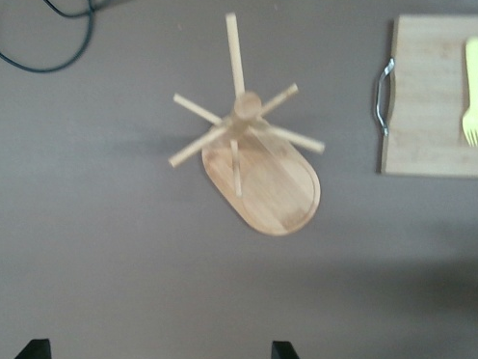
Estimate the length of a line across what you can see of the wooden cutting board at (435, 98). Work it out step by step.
Actual size ≈ 24.0 cm
Endpoints: (435, 15), (435, 175)
Size in pixels = 175 − 15 = 160 px
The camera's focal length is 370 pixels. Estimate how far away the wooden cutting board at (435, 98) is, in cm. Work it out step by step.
Depth = focal length × actual size ÷ size in pixels = 370 × 24.0 ÷ 160 = 55.5 cm
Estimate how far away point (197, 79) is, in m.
0.608
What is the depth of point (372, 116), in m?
0.596
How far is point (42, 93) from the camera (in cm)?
62.4
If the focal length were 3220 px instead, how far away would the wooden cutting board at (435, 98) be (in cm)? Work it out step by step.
Depth = focal length × actual size ÷ size in pixels = 3220 × 24.0 ÷ 160 = 483.0 cm
